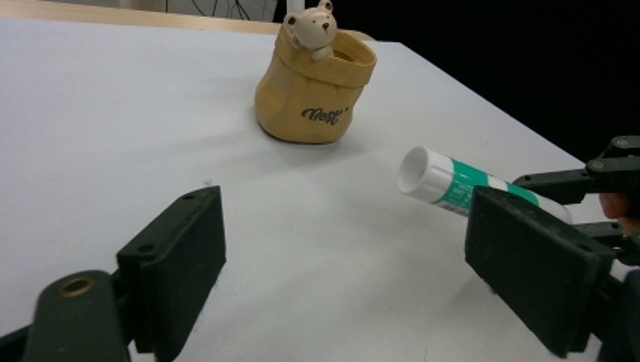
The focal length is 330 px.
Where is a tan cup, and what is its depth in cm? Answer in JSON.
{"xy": [310, 89], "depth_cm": 23.7}
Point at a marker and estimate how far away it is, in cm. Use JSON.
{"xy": [438, 180], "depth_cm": 15.2}
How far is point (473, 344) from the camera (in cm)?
18.6
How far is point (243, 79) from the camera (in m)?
0.33
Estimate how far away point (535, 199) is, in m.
0.17
